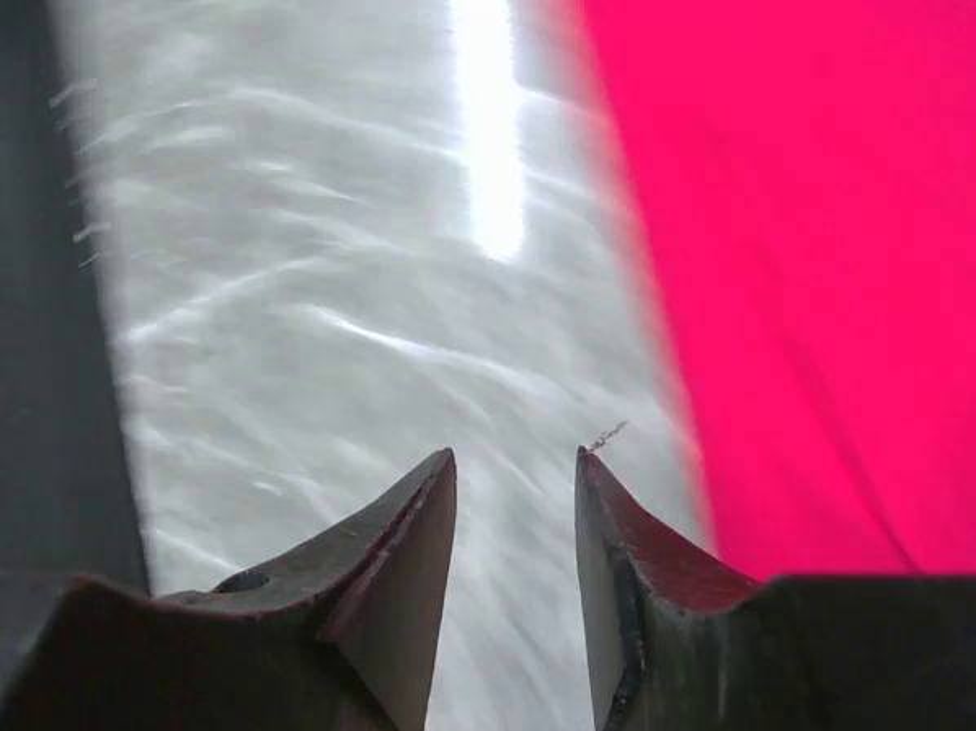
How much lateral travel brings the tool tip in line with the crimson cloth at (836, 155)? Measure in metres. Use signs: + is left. -0.105
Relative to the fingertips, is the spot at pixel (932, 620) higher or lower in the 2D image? lower
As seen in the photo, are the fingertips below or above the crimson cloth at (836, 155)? below
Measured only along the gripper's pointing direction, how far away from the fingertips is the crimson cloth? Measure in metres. 0.116
